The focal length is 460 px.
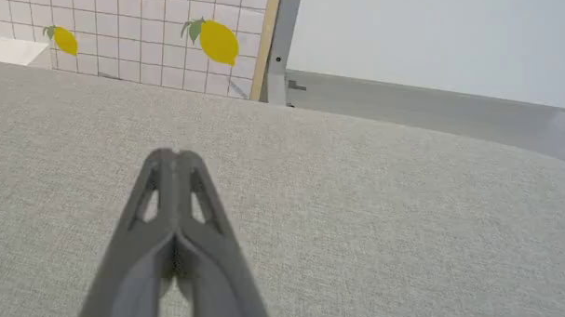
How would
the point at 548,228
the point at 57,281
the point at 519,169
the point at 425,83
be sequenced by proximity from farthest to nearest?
the point at 425,83 → the point at 519,169 → the point at 548,228 → the point at 57,281

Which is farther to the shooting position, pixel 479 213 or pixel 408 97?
pixel 408 97

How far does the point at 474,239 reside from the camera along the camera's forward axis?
35.1cm

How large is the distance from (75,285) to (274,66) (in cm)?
93.3

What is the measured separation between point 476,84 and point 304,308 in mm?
1046

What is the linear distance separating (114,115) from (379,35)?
85.3 cm

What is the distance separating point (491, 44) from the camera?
3.702ft

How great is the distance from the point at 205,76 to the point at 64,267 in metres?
0.755

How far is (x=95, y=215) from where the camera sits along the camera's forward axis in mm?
276

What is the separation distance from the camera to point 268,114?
0.433 m

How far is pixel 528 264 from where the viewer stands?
0.345m

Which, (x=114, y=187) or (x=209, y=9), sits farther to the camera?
(x=209, y=9)

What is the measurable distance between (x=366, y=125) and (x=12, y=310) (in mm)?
340

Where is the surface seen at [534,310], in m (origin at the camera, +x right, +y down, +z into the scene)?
(0.140, 0.086, 0.312)

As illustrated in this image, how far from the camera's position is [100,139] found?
337 mm

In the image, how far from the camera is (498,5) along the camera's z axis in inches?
42.27

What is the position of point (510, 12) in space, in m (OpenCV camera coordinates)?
(0.467, -0.310, 1.084)

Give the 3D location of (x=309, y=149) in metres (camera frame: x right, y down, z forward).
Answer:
(0.021, -0.008, 0.397)

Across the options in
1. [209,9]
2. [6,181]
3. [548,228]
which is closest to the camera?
[6,181]

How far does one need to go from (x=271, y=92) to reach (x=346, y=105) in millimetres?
256

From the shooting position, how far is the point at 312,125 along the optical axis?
43.5cm

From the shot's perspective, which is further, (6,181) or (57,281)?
(6,181)

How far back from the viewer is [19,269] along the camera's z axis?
233 millimetres
